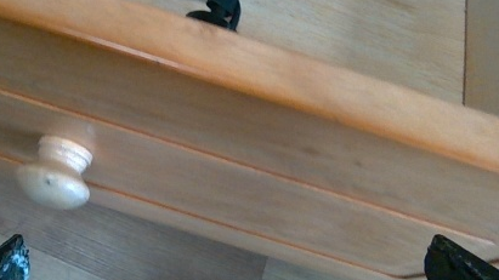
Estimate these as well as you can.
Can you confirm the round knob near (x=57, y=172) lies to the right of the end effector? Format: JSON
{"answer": false}
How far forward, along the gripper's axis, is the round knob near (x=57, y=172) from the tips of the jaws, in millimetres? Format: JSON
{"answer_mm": 48}
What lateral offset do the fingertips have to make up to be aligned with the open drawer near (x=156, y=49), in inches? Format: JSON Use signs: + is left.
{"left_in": 0.5}
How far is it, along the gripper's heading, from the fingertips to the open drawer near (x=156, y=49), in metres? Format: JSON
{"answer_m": 0.019}
